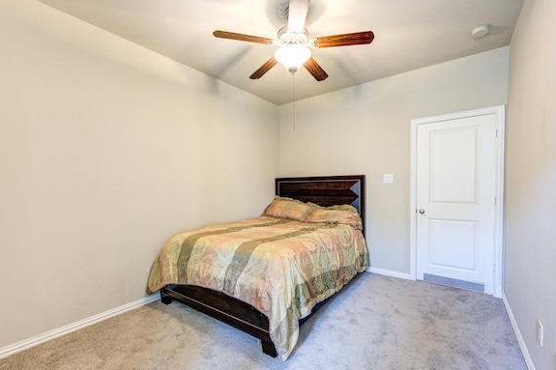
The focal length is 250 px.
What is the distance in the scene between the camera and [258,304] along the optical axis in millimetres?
1755

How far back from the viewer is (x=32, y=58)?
1.96 metres

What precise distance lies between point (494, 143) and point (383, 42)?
1554 millimetres

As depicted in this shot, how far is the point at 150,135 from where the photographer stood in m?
2.64

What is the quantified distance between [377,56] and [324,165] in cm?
158

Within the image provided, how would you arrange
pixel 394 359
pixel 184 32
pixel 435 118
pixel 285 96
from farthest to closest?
pixel 285 96 > pixel 435 118 > pixel 184 32 > pixel 394 359

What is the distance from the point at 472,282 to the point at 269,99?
11.9 feet

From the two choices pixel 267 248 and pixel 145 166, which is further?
pixel 145 166

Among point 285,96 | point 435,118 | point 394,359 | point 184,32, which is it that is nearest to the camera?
point 394,359

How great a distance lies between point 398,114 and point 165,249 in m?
3.14

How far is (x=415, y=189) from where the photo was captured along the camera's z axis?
10.0 ft

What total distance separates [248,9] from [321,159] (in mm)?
2269

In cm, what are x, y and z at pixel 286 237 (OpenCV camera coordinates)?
(8, 50, 238)

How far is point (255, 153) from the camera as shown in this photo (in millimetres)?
3928

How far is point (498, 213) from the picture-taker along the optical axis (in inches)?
100

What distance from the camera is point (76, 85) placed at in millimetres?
2167

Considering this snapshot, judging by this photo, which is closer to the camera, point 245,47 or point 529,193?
point 529,193

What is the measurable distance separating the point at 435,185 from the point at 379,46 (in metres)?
1.67

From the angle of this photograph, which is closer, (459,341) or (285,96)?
(459,341)

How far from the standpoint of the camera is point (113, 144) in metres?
2.37

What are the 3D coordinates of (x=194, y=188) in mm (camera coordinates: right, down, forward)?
(-997, 49, 3046)

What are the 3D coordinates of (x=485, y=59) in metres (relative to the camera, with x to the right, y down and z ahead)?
(2.18, -1.31, 2.65)

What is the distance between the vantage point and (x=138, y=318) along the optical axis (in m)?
2.28
